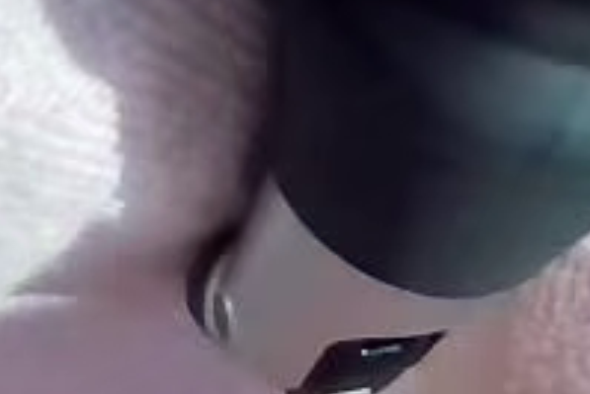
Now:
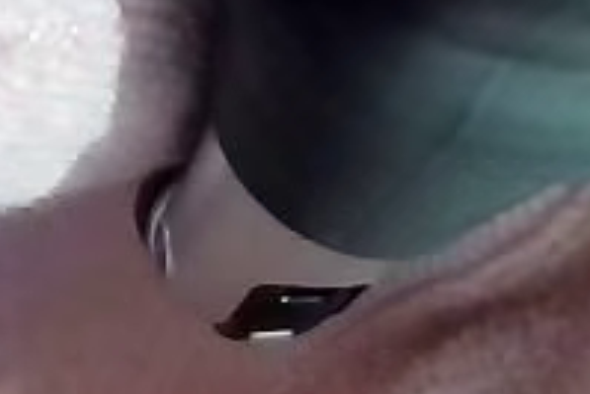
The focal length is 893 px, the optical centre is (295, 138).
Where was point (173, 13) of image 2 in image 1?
moved
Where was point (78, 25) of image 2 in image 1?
moved
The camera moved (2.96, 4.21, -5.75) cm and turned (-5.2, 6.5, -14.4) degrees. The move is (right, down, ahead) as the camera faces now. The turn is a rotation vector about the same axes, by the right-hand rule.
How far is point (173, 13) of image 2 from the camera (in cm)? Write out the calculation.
In image 1: it moved, so can't triangulate
Depth by eye ≈ 8.0 cm
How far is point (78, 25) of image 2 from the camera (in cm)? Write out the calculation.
In image 1: it moved, so can't triangulate
Depth by eye ≈ 8.1 cm
